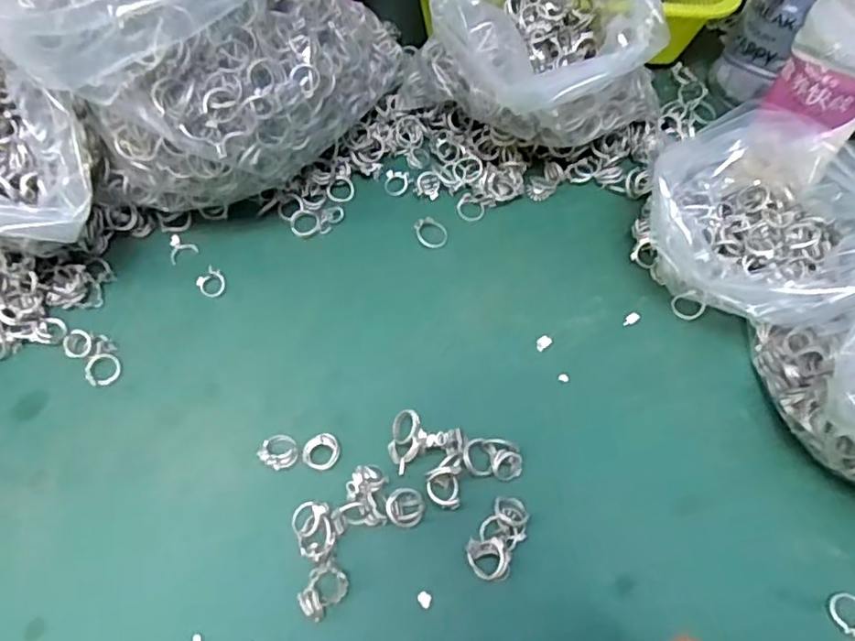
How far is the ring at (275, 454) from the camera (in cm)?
38.7
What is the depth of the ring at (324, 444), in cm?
38.4
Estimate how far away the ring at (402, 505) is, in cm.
36.7
